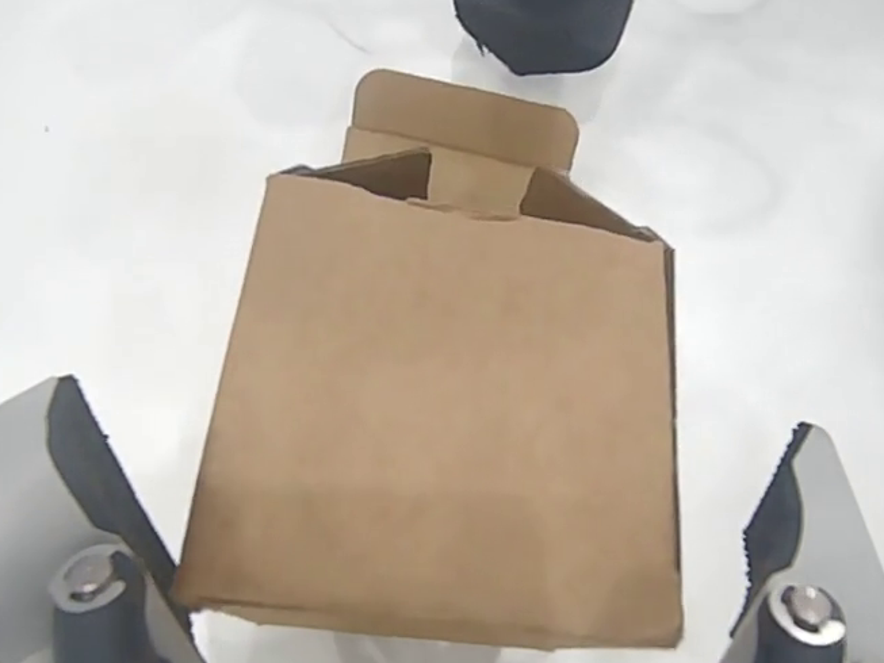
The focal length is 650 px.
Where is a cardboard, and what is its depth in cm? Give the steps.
Position in the image: (443, 430)
Endpoints: (230, 336), (673, 383)
Size in pixels = sqrt((673 - 230)^2 + (383 - 336)^2) = 445 px
Physical size ≈ 7.9 cm
Depth = focal length * physical size / size in pixels = 650 * 7.9 / 445 = 11.5 cm
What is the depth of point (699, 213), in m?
0.244
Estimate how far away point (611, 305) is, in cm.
12.3
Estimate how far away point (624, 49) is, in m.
0.269
